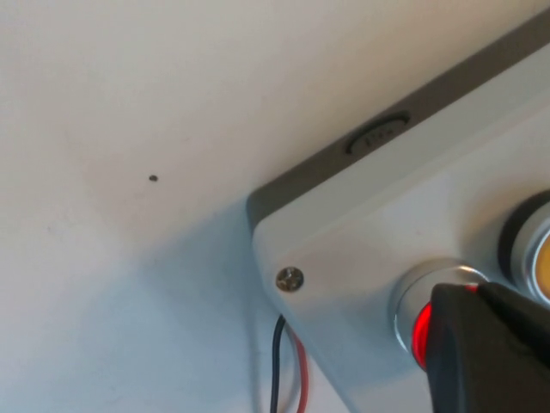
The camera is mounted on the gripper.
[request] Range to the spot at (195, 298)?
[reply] Roughly 192 mm.
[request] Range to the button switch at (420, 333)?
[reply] Roughly 119 mm.
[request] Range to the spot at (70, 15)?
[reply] Roughly 161 mm.
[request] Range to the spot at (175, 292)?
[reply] Roughly 191 mm.
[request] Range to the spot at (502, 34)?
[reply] Roughly 175 mm.
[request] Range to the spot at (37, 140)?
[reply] Roughly 171 mm.
